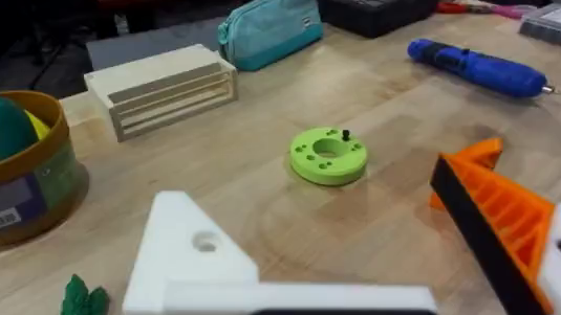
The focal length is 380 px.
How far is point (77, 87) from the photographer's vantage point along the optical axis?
221.4 centimetres

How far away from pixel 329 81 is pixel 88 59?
2406 millimetres

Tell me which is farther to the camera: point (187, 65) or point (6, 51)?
point (6, 51)

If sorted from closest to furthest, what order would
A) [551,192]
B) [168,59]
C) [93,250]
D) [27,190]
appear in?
[27,190]
[93,250]
[551,192]
[168,59]

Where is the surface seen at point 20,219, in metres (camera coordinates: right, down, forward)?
(-0.234, 0.056, 0.330)

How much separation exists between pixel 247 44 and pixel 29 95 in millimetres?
337

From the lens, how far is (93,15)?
188.2cm

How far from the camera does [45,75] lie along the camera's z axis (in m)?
2.328

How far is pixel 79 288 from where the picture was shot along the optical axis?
0.941 ft

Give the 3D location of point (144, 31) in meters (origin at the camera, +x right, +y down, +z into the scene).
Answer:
(-0.571, -0.526, 1.556)

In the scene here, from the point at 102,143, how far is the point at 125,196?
0.367ft

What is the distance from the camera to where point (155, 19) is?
1583 millimetres

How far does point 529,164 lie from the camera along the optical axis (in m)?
0.462

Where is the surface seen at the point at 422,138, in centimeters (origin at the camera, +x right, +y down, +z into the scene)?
(18.0, -2.4, 49.8)

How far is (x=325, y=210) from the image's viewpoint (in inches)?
15.58

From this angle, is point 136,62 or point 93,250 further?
point 136,62

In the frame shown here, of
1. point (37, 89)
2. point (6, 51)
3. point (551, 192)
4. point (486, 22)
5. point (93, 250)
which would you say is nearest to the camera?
point (93, 250)

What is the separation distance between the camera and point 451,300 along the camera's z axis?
324 mm

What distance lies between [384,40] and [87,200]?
0.604 metres

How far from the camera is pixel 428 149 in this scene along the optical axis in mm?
481

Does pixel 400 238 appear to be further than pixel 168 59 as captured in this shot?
No

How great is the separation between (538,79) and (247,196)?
1.465 ft

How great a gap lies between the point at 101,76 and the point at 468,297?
1.623 feet
